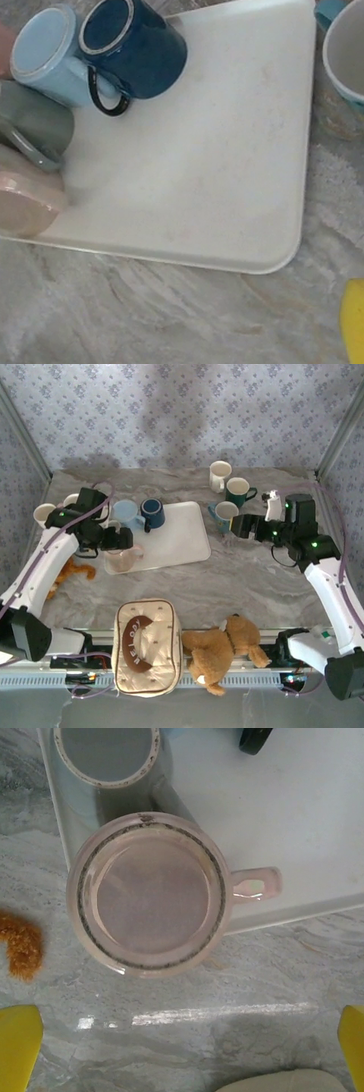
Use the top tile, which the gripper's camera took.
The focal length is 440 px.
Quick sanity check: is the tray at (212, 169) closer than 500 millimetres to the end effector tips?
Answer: yes
